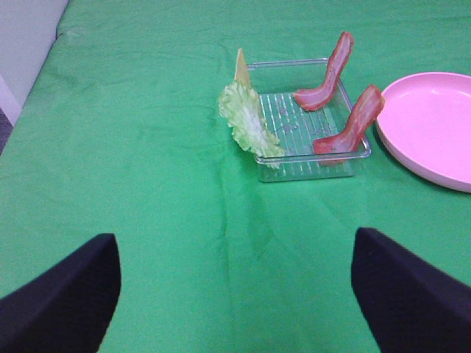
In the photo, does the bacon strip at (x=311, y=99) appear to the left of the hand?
no

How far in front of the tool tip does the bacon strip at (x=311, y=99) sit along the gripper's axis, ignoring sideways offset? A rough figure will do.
43 centimeters

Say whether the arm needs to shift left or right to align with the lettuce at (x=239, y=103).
right

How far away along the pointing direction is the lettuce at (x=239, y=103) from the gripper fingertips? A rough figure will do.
33 centimeters

